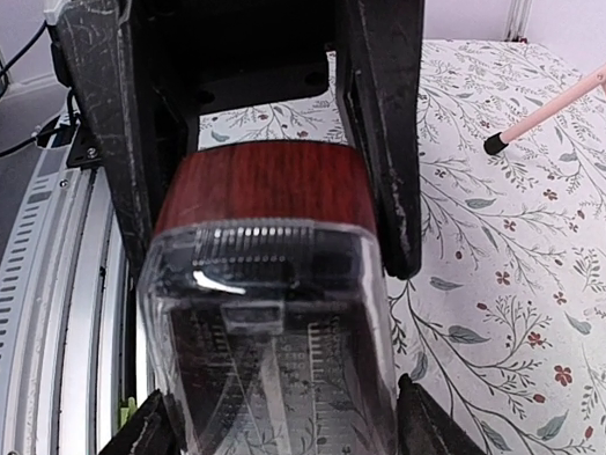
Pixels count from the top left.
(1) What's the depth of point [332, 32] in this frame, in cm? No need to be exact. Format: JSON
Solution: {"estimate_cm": 11}
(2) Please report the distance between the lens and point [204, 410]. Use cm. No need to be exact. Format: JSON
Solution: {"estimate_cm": 7}
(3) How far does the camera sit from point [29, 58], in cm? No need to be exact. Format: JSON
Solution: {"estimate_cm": 53}
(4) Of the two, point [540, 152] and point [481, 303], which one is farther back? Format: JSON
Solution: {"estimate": "point [540, 152]"}
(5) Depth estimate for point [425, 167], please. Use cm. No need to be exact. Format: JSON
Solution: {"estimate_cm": 38}
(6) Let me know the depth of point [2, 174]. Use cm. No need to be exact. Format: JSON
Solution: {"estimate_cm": 37}
